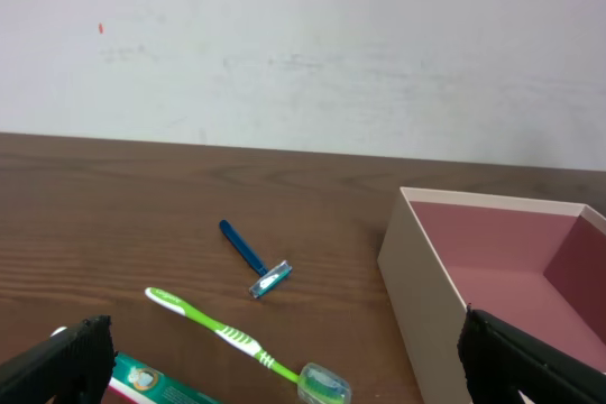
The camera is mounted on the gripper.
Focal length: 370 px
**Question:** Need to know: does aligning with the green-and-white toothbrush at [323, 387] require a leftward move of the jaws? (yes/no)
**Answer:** no

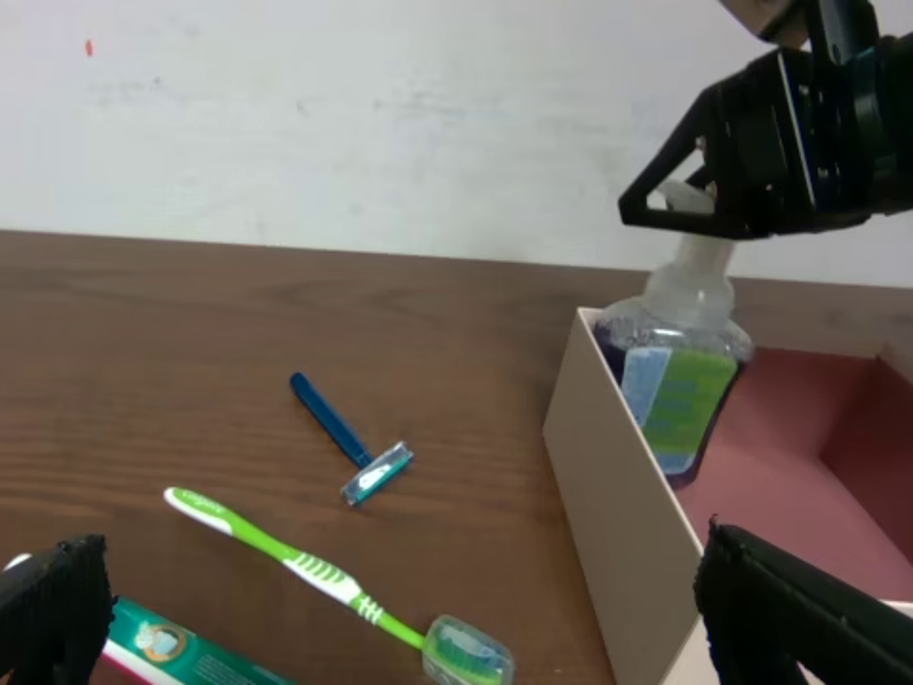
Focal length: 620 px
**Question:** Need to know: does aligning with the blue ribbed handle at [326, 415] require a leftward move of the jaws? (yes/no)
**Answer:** yes

